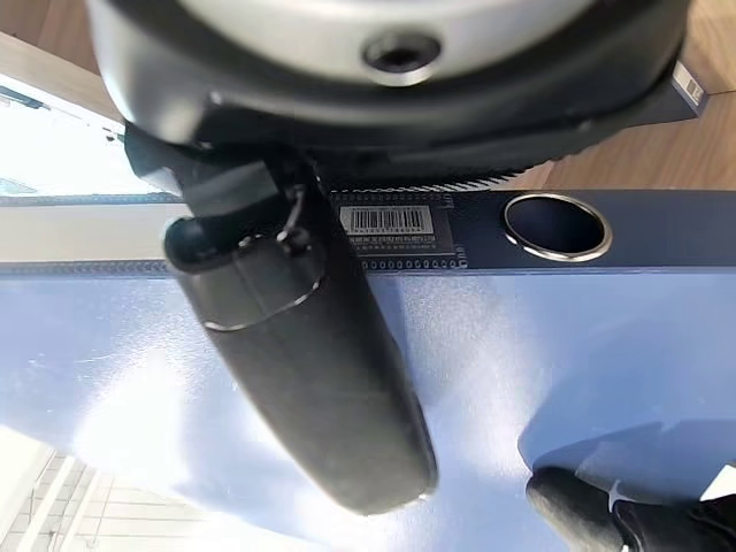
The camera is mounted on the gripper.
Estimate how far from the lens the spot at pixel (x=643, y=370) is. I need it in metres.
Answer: 0.093 m.
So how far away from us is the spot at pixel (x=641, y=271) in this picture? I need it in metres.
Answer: Approximately 0.076 m.
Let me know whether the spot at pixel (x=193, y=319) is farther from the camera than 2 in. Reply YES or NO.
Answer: YES.
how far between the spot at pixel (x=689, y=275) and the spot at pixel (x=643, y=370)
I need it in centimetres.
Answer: It comes to 3.0 cm.
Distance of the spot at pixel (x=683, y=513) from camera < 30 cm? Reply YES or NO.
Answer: YES.
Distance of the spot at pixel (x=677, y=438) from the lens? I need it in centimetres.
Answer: 11.1 cm, roughly.
